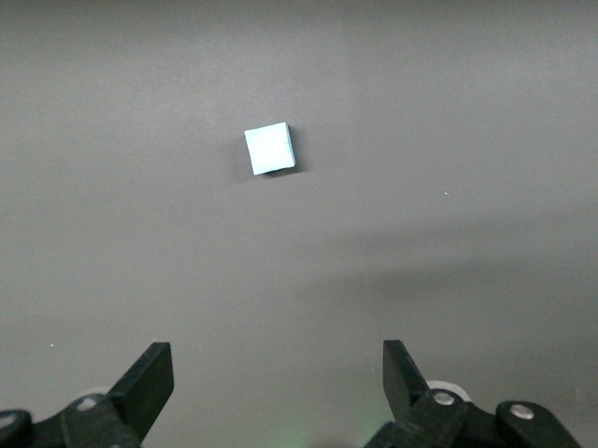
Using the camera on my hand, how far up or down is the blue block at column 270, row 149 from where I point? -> 14.2 cm up.
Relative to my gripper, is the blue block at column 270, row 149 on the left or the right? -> Left.
